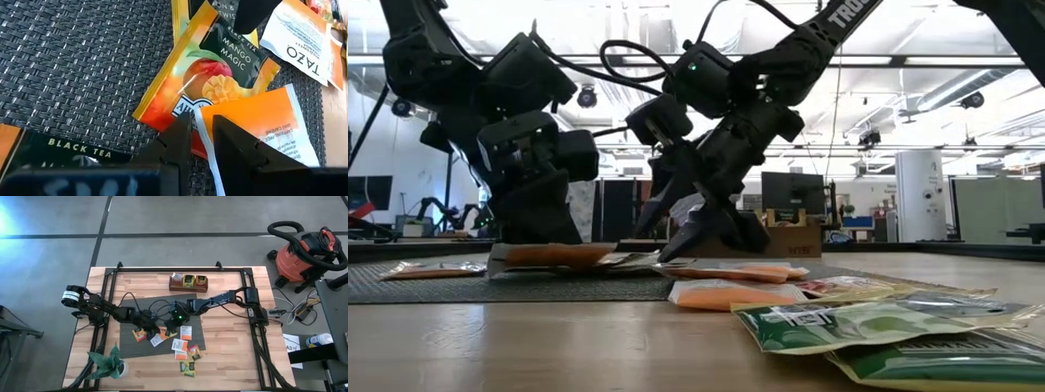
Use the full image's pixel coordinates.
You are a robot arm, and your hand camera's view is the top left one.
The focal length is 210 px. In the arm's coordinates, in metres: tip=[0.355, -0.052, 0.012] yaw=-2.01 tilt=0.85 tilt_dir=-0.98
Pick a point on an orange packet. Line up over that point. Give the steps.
Orange packet: at (266, 128)
Going straight down, the gripper lands at: (202, 123)
Error right in the image: about 0.033 m
Error up in the image: about -0.002 m
Image right, in the arm's axes = (cos(yaw), sin(yaw)) = (cos(-2.01), sin(-2.01)) = (-0.425, -0.905)
Image up, in the arm's axes = (-sin(yaw), cos(yaw)) = (0.905, -0.425)
Move = error right * image right + error up * image up = 0.033 * (-0.425, -0.905) + (-0.002) * (0.905, -0.425) = (-0.016, -0.029) m
Goal = tip + move = (0.355, -0.052) + (-0.016, -0.029) = (0.339, -0.081) m
Length of the move = sqrt((-0.016)^2 + (-0.029)^2) = 0.033 m
Already lined up (within 0.02 m)? 0.033 >= 0.02, so no
